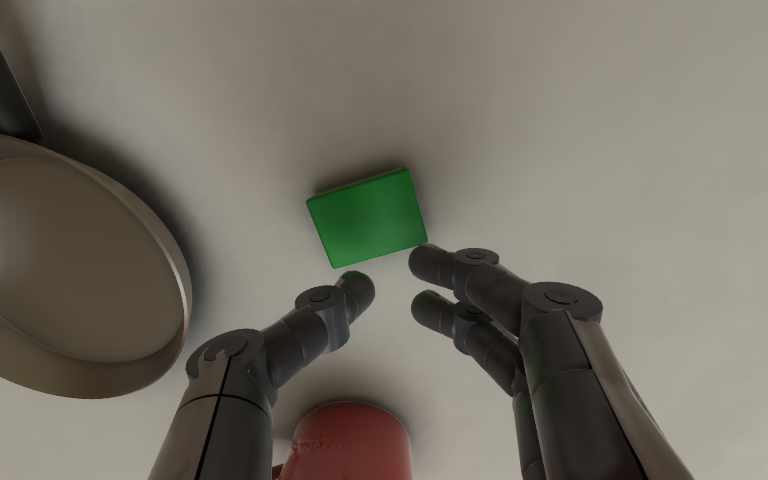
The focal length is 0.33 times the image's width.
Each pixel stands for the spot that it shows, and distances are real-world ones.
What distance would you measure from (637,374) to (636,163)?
0.512 feet

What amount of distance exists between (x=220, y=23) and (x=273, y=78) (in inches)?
1.31

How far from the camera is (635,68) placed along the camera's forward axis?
14.1cm

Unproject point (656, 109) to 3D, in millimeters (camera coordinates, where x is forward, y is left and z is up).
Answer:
(147, -143, 69)

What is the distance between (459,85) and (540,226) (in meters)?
0.094

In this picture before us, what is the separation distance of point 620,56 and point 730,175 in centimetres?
9.6

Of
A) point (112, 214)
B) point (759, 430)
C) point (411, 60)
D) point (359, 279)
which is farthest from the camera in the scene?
point (759, 430)

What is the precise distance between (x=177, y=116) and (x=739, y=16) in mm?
285

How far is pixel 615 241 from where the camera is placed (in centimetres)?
17.1

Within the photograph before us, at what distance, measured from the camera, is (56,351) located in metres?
0.201

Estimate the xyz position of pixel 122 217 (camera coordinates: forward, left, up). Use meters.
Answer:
(0.166, 0.156, 0.013)

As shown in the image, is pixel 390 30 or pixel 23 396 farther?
pixel 23 396

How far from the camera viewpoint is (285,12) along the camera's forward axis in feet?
0.445

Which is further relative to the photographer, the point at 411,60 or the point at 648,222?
the point at 648,222

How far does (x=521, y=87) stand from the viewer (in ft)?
0.474

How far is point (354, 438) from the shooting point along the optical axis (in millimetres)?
187

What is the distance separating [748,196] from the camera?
16.1cm

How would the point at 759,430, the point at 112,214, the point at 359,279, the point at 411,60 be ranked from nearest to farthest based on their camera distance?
the point at 359,279
the point at 411,60
the point at 112,214
the point at 759,430

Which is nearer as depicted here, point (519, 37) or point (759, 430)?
point (519, 37)

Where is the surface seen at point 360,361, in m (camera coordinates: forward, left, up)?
(0.205, 0.017, -0.089)

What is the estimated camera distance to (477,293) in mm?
91

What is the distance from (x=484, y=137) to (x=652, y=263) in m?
0.136

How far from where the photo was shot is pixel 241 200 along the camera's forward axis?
167 millimetres
